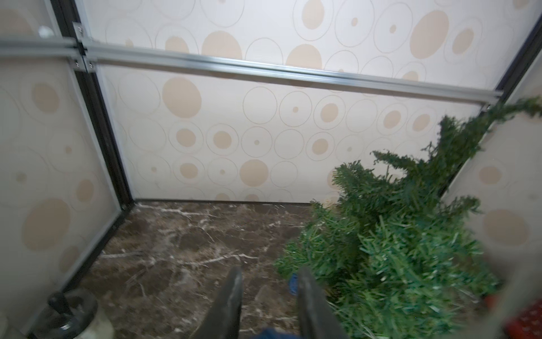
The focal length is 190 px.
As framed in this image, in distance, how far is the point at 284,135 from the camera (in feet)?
2.070

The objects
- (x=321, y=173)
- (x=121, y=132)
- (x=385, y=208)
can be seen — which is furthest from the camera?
(x=321, y=173)

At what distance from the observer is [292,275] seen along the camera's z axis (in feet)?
1.032

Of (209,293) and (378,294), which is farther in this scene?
(209,293)

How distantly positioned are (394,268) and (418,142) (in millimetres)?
679

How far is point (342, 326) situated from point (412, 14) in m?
0.683

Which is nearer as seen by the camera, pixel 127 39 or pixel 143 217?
pixel 127 39

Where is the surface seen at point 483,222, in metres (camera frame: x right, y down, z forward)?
(0.740, 0.172, 0.652)

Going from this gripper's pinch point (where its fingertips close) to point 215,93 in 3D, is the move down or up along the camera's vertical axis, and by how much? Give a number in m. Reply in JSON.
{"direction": "up", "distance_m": 0.254}

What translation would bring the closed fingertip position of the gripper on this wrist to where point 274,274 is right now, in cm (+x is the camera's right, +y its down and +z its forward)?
(1.5, 19.8, 38.4)

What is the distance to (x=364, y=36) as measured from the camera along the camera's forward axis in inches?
20.05

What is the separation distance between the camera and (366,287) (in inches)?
8.93

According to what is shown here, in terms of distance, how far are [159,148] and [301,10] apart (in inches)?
21.45

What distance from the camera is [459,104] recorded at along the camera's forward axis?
0.632 m

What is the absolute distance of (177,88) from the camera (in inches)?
20.70

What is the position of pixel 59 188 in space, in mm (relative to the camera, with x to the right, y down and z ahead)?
(-481, 42, 433)

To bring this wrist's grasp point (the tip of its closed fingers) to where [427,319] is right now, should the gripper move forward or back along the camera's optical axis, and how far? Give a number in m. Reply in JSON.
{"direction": "forward", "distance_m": 0.082}

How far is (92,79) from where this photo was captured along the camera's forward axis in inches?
18.61

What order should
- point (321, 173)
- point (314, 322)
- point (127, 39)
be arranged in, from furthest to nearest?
point (321, 173), point (127, 39), point (314, 322)

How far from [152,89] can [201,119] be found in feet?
0.471

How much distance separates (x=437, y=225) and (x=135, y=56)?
64.6cm

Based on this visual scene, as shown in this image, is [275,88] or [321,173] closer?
[275,88]

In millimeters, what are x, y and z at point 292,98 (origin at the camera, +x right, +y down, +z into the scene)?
(73, -201, 574)

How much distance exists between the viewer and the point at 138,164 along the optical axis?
24.36 inches

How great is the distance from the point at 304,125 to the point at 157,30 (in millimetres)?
459

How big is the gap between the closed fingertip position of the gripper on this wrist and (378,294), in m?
0.182

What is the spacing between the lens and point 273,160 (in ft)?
2.206
